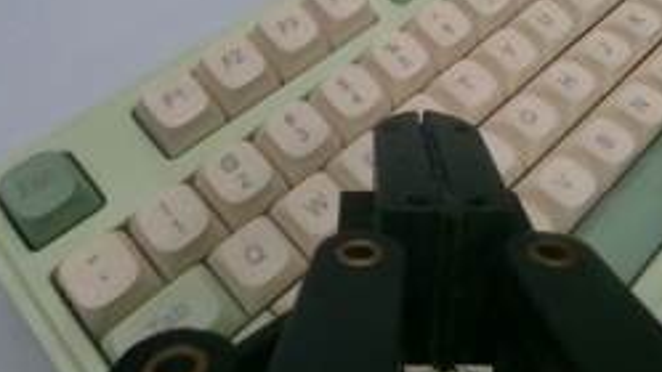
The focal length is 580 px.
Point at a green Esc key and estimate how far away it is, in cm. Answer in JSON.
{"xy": [46, 195], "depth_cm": 13.4}
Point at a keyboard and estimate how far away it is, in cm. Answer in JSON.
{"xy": [626, 6], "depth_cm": 18.8}
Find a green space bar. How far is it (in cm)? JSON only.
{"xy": [642, 208], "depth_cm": 14.8}
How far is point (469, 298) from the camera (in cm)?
7.4
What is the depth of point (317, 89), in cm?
15.8
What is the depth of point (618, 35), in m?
0.18
